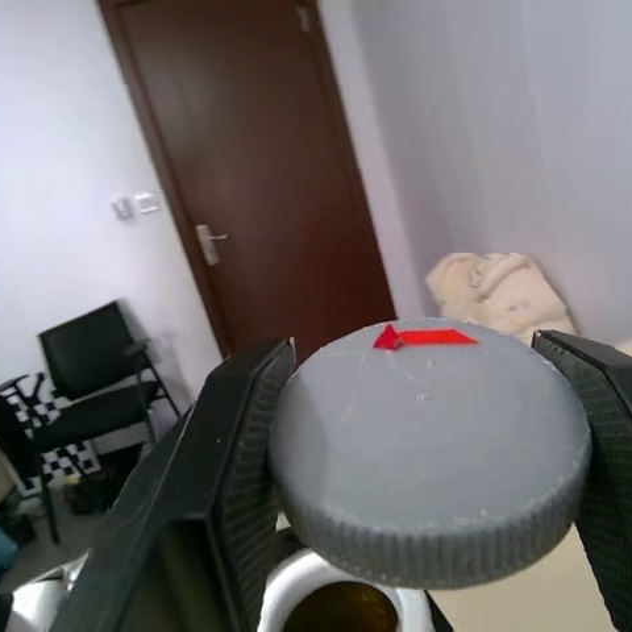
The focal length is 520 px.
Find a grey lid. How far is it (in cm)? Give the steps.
Pixel: (431, 464)
Edge pixels: (274, 423), (583, 485)
Size in pixels = √((583 - 274)² + (485 - 423)²) = 315 px
Actual size ≈ 4.5 cm
Distance from the camera = focal length × actual size / size in pixels = 520 × 4.5 / 315 = 7.4 cm
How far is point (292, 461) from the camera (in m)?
0.07
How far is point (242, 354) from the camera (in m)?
0.09
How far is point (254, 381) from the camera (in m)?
0.08
